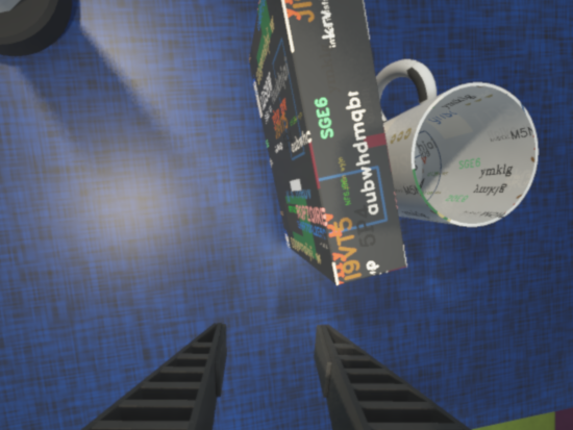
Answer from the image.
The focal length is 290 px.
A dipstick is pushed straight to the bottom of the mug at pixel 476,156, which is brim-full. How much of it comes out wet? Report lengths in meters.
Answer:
0.096
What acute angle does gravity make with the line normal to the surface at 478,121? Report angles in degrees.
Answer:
89
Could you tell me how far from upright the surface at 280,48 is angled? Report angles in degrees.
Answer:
0
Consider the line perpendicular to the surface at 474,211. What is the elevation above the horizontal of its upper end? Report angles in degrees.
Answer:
1
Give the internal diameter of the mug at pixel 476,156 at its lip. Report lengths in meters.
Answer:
0.079
